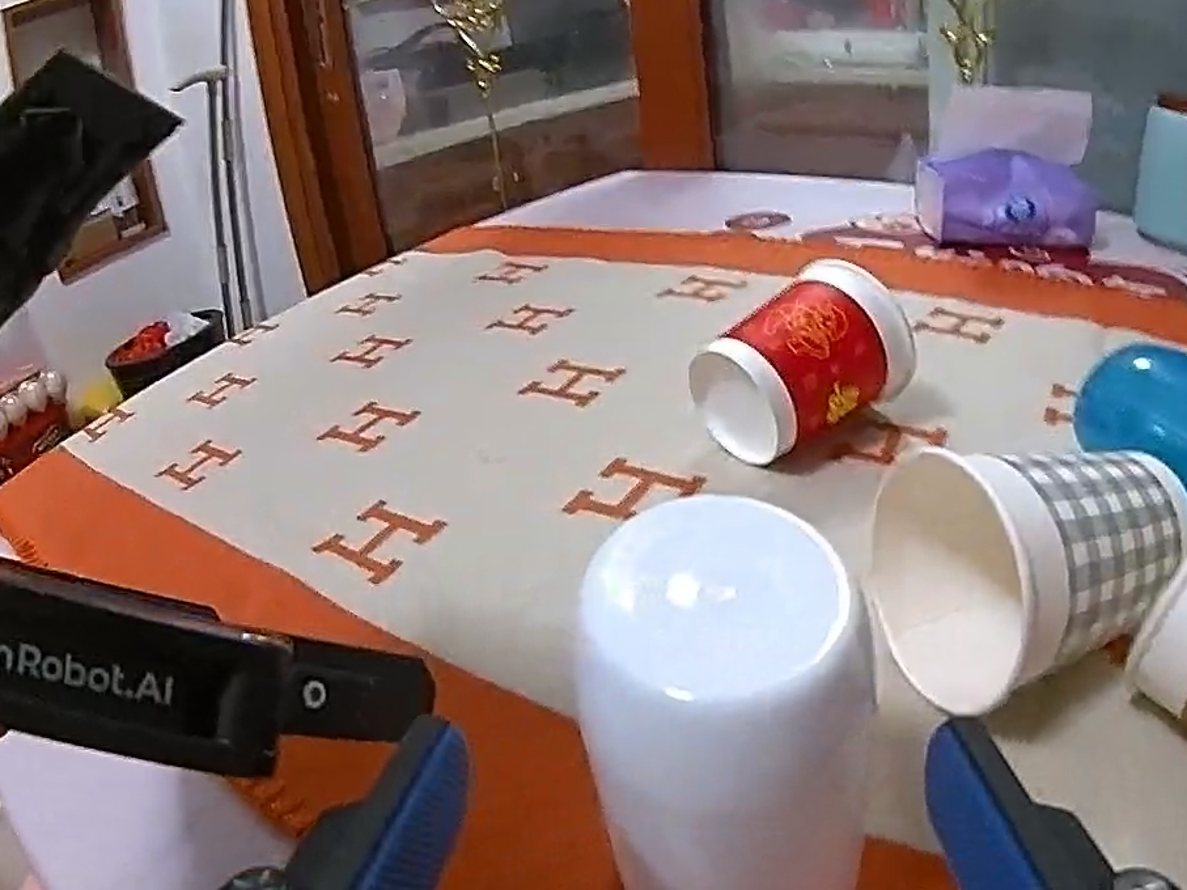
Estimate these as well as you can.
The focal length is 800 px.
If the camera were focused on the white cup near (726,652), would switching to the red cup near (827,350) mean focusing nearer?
no
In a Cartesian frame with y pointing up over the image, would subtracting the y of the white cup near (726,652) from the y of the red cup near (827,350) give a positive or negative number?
positive
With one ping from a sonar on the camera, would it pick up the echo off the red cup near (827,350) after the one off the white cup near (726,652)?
yes
